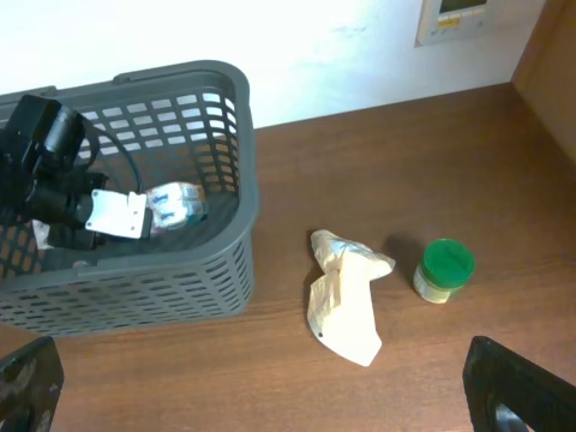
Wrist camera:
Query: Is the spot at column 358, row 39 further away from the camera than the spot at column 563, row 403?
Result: yes
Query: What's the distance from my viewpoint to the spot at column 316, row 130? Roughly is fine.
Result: 0.81 metres
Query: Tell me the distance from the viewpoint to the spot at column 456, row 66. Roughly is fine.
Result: 0.79 metres
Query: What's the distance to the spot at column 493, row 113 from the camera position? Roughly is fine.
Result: 0.80 metres
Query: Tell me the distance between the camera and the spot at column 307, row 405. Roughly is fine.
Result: 0.53 metres
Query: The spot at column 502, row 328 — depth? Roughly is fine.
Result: 0.57 metres
